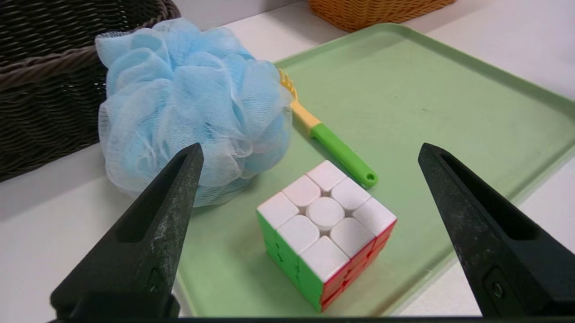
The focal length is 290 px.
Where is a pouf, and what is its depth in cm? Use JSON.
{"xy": [188, 103], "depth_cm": 16.7}
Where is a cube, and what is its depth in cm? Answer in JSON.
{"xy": [325, 233], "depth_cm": 15.2}
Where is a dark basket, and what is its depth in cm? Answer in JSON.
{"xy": [44, 89], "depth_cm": 20.6}
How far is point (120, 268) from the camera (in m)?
0.065
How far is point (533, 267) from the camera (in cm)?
6.5
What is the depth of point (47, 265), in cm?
20.4
